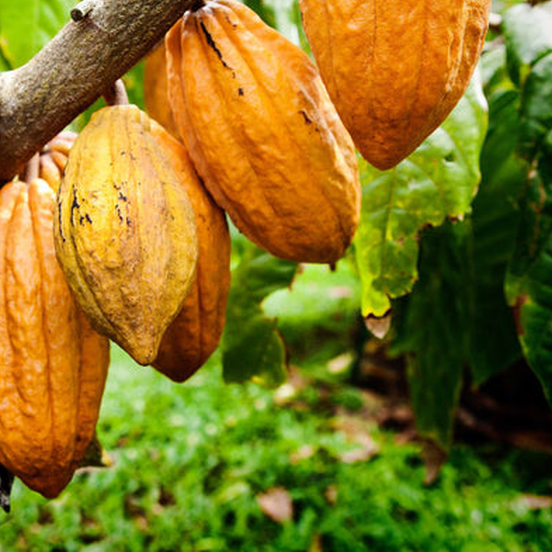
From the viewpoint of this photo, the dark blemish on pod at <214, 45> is 57.1 cm away.
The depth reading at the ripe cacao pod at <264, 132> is 55.3 cm.
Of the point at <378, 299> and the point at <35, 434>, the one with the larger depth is the point at <378, 299>.
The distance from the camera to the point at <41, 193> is 57.2 cm.
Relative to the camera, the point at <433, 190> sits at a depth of 68.3 cm.
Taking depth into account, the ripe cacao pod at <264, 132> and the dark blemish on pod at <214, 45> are 6.3 cm apart.
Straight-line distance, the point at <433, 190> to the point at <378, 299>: 8.9 cm.
